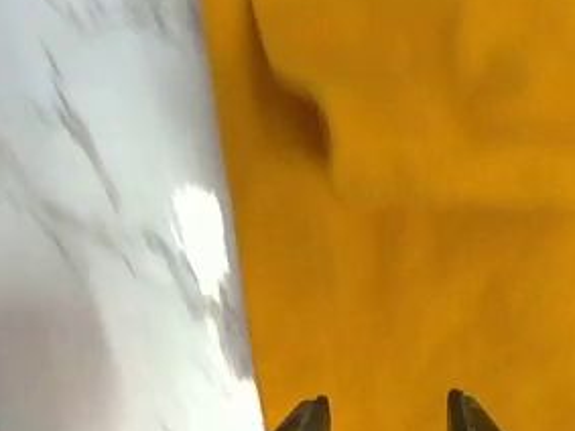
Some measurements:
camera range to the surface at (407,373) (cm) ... 20
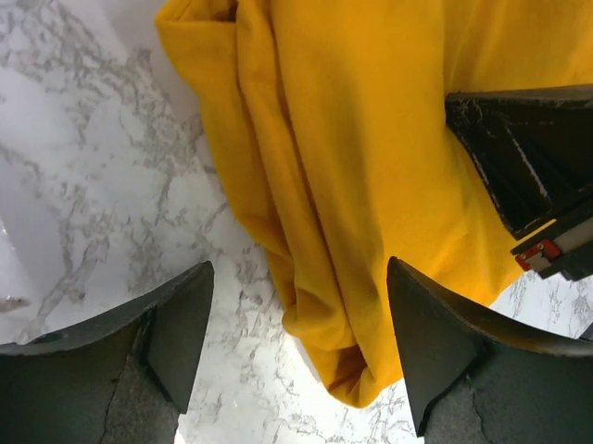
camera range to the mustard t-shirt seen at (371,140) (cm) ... 13
